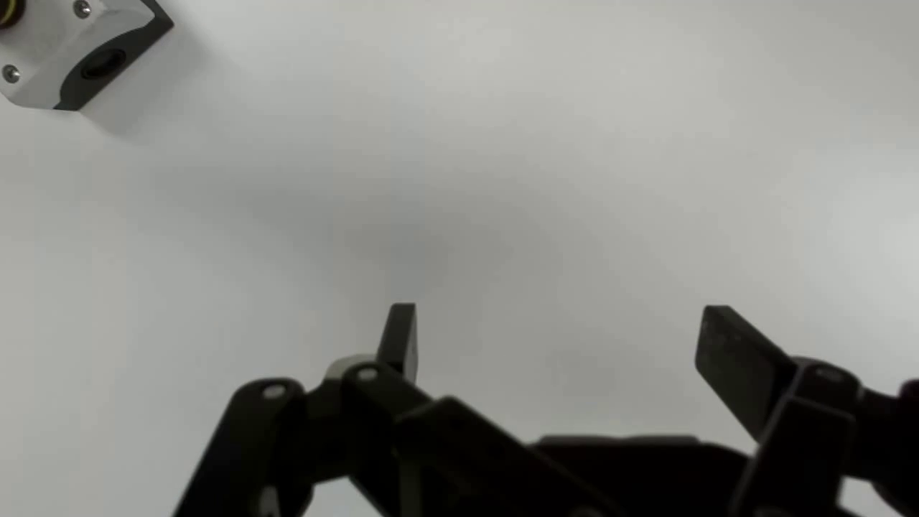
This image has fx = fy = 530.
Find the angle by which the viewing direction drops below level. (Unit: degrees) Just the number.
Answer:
76
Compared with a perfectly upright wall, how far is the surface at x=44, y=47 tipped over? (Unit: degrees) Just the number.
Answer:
89
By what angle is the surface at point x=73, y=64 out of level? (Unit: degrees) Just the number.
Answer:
88
